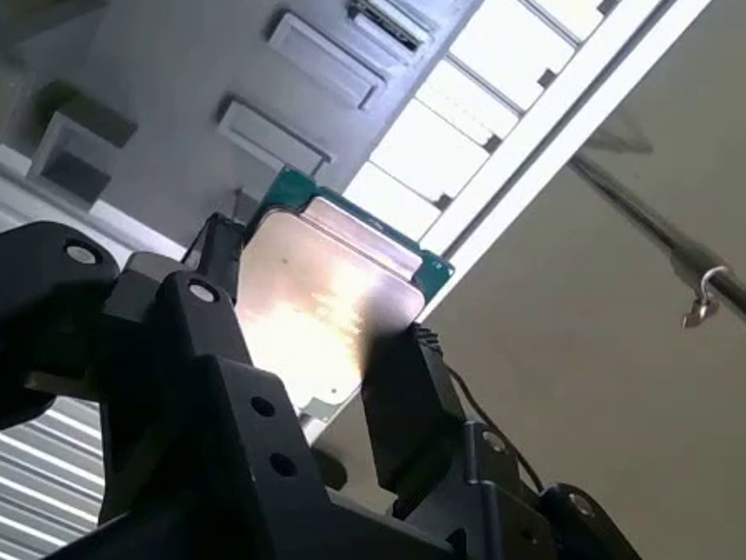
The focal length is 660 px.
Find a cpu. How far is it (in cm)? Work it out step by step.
Location: (330, 282)
Edges: (238, 252), (371, 338)
Size in pixels = √((371 − 238)² + (338 − 252)²) = 158 px
Physical size ≈ 3.6 cm
Distance = focal length × physical size / size in pixels = 660 × 3.6 / 158 = 15.0 cm
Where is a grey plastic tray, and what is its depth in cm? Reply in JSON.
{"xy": [182, 39], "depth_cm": 31.2}
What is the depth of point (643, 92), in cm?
112.5
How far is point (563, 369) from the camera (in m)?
1.423
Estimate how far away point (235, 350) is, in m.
0.098
